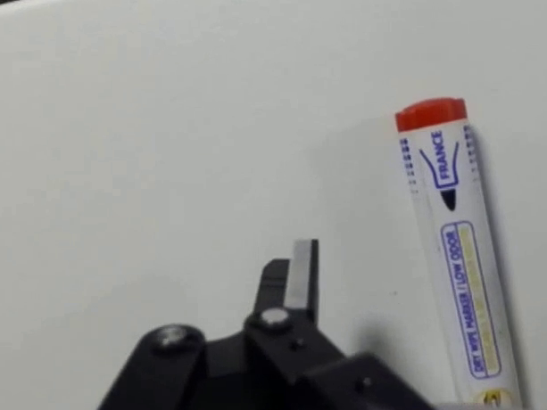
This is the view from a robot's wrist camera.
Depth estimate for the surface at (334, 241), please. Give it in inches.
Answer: 7.8 in
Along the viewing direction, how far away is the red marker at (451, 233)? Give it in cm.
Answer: 17.7 cm
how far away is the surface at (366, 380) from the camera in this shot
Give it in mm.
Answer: 96 mm
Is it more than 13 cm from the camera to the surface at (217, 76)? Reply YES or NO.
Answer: YES
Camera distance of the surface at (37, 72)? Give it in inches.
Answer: 8.2 in
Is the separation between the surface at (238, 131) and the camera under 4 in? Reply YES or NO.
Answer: NO
